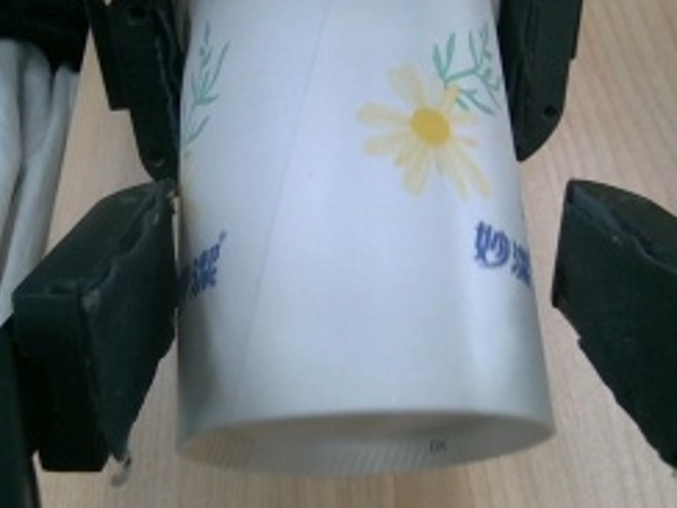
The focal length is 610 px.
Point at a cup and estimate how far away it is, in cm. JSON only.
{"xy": [362, 353], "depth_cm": 6.7}
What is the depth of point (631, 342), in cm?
7.6
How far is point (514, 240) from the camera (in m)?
0.079
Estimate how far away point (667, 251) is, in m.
0.071
